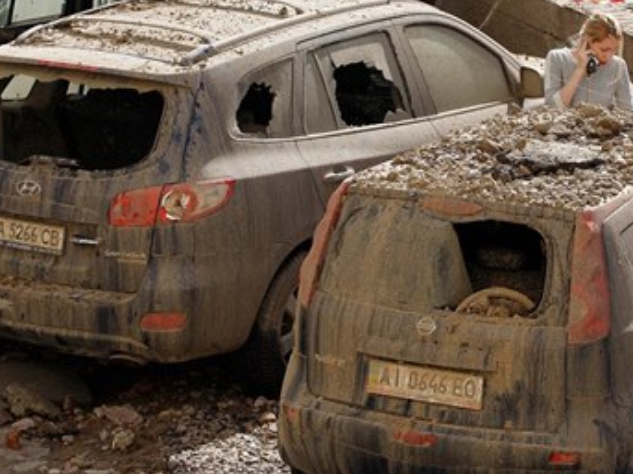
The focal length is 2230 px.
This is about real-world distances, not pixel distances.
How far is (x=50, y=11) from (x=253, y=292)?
3.81 meters

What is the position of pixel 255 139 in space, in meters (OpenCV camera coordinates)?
(-0.29, -0.46, 10.62)

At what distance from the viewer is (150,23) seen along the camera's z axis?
36.3 ft

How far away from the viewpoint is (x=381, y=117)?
37.4 feet

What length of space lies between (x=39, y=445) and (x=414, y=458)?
251 centimetres

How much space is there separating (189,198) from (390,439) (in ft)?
6.98

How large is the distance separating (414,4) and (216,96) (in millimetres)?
1829

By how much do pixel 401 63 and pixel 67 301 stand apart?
231cm

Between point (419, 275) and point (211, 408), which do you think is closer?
point (419, 275)

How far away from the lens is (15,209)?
34.4 ft

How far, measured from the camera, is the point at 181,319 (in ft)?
33.7

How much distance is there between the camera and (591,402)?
27.3 feet

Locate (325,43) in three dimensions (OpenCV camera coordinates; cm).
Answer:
(5, -96, 1110)

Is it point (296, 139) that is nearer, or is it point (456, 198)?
point (456, 198)

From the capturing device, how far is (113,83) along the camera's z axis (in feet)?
34.5

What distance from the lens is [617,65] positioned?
1185 cm

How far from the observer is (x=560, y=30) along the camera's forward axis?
16015 millimetres

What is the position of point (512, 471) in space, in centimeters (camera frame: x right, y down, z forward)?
(73, 88, 833)

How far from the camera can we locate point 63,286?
10.4 meters

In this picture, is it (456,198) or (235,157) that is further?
(235,157)

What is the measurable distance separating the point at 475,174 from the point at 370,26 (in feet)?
8.50
